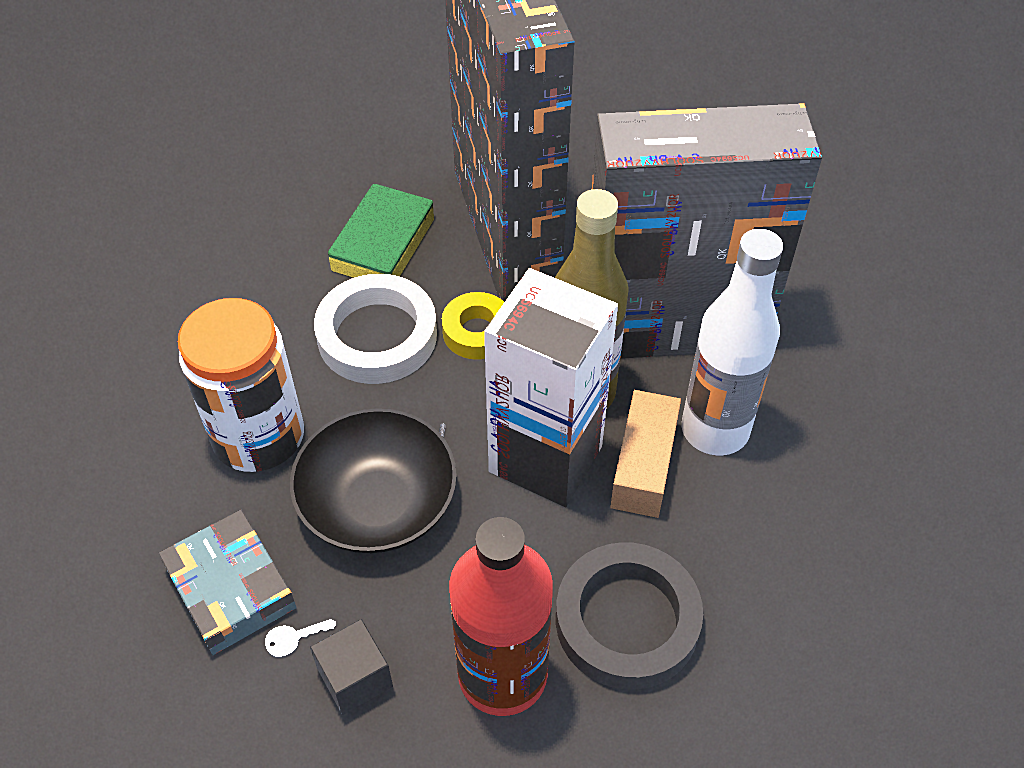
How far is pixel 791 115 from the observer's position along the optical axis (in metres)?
0.899

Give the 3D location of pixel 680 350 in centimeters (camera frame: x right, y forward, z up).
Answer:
(15.2, 105.3, 3.0)

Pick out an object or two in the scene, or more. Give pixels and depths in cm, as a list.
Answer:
- bowl [373,480]: 97.7 cm
- block [352,666]: 84.0 cm

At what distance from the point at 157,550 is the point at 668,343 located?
0.471 metres

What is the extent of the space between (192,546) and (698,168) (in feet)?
1.596

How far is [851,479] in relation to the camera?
982 millimetres

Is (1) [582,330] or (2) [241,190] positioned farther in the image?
(2) [241,190]

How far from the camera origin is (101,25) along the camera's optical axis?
1.342 m

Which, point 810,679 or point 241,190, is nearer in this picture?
point 810,679

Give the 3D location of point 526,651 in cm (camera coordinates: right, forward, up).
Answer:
(1.0, 77.7, -17.8)

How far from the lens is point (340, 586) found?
0.924m

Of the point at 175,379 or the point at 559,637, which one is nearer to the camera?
the point at 559,637

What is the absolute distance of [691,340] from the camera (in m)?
1.042

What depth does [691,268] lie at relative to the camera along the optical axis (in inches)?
37.92

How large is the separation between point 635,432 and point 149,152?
2.011ft

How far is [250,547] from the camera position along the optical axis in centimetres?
91.1

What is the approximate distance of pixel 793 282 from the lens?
1.111 metres

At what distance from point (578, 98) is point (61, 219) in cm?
55.1
